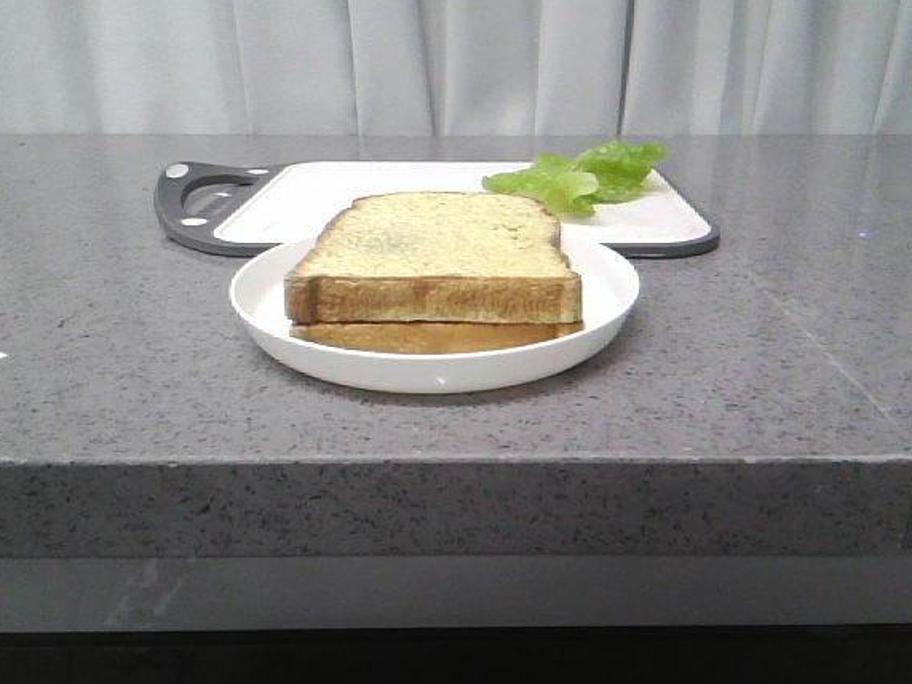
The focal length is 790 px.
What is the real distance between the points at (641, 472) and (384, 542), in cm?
9.1
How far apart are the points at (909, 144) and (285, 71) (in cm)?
67.1
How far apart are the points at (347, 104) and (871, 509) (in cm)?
70.3
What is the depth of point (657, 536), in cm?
27.0
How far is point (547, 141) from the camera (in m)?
0.844
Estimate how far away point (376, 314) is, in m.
0.304
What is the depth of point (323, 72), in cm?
81.8
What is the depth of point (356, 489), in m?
0.262
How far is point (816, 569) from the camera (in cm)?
30.3
